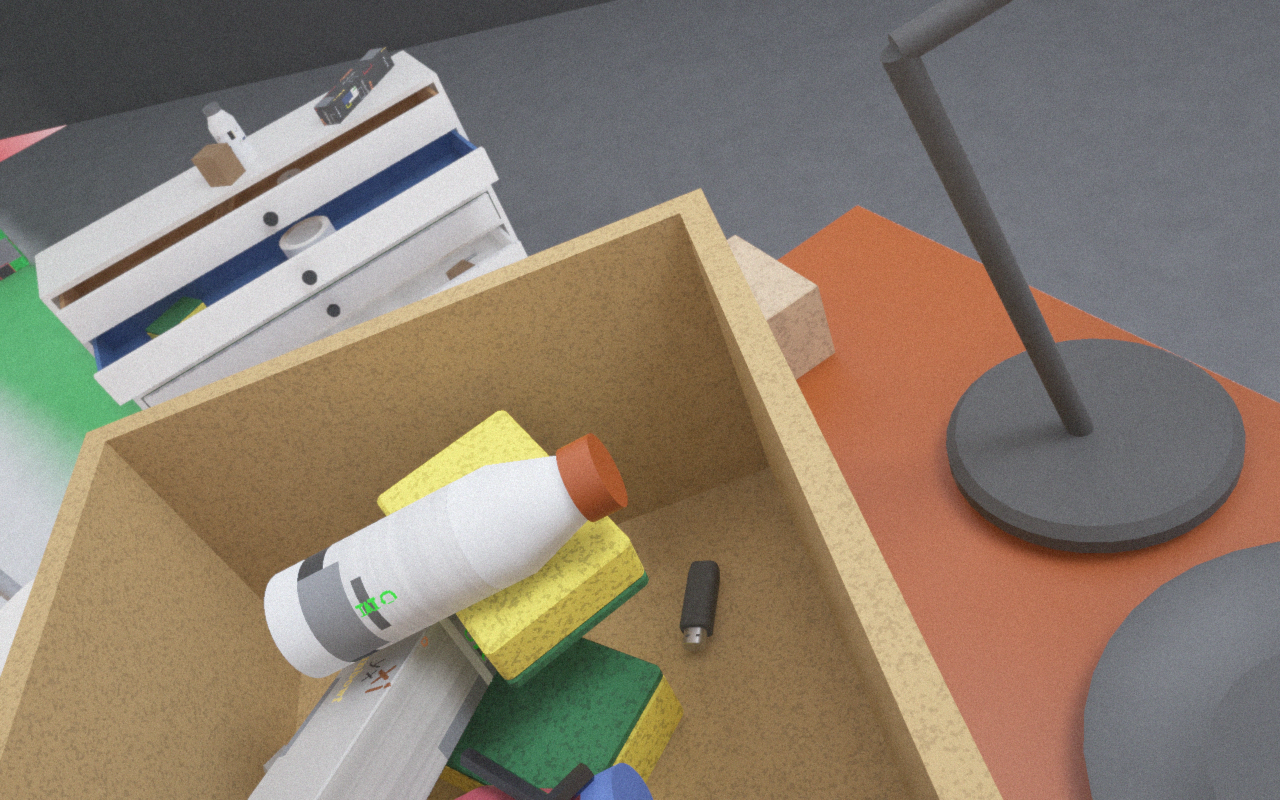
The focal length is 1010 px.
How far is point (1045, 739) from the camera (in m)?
0.40
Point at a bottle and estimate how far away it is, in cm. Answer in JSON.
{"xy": [438, 556], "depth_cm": 36.0}
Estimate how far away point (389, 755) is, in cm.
36.8
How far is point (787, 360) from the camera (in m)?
0.57
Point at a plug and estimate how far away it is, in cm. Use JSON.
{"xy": [699, 604], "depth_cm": 47.8}
